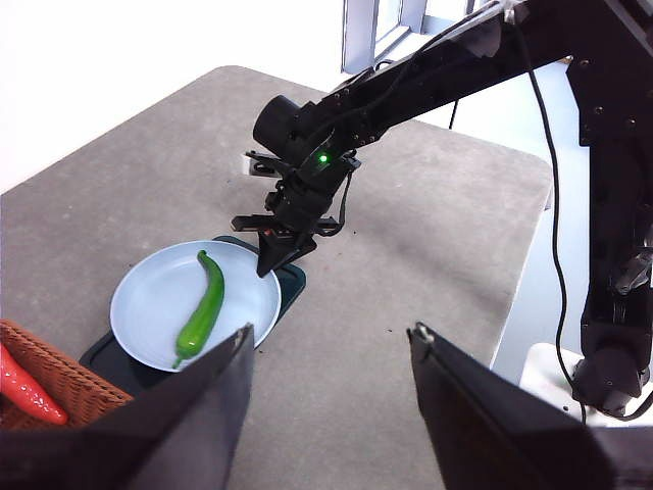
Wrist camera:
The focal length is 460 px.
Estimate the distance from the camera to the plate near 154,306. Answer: About 60.0 cm
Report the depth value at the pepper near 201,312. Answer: About 58.1 cm
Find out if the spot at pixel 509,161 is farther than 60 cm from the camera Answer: Yes
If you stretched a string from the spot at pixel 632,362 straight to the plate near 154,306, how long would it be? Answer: About 55.0 cm
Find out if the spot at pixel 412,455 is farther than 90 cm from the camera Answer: No
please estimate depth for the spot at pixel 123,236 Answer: About 69.4 cm
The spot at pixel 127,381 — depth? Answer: About 52.8 cm
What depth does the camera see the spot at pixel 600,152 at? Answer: About 39.4 cm
